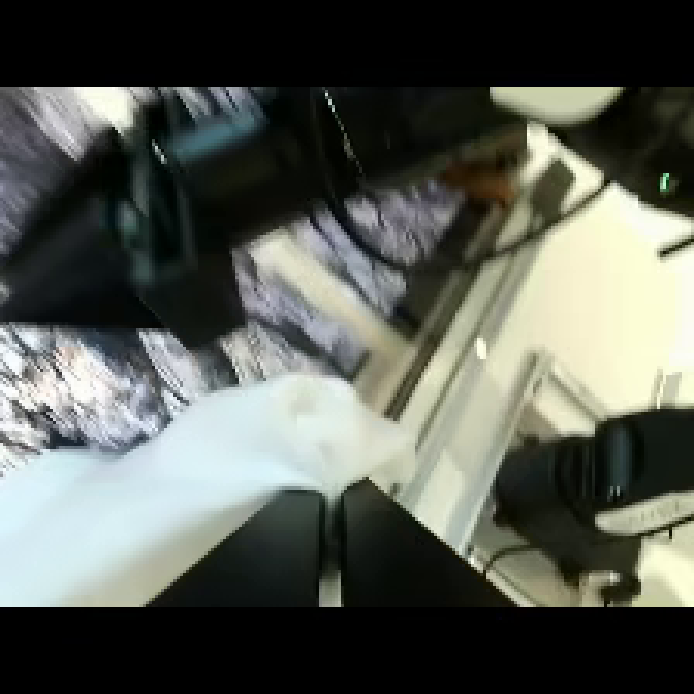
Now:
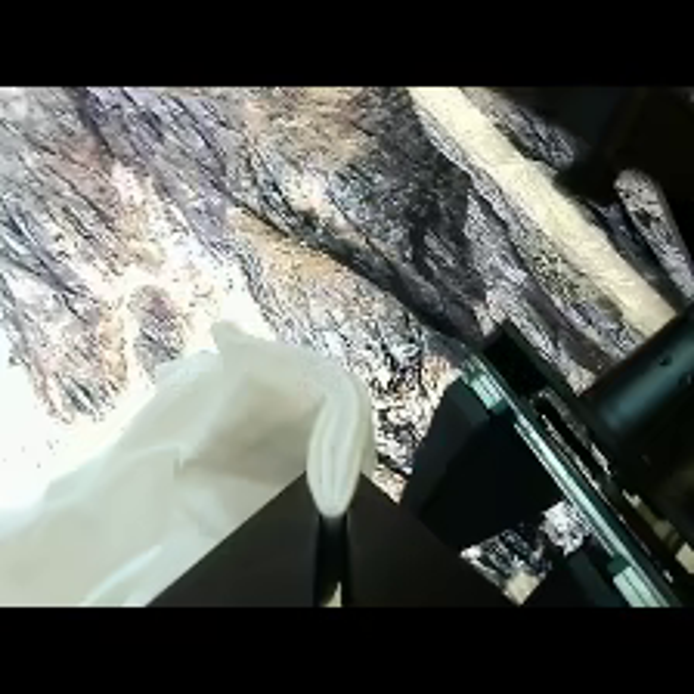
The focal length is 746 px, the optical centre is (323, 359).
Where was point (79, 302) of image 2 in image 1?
out of view
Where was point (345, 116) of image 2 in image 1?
out of view
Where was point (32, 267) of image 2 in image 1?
out of view
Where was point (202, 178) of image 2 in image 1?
out of view
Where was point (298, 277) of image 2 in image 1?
out of view
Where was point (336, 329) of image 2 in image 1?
out of view
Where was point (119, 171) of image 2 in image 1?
out of view
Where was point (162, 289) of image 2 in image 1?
out of view
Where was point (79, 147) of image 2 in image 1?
out of view
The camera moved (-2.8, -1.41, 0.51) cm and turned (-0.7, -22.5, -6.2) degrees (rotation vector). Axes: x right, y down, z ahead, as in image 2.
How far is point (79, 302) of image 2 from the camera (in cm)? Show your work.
Same point in image 1: out of view, so can't triangulate
Estimated depth ≈ 55.0 cm
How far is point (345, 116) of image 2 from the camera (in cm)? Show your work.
Same point in image 1: out of view, so can't triangulate
Estimated depth ≈ 63.4 cm
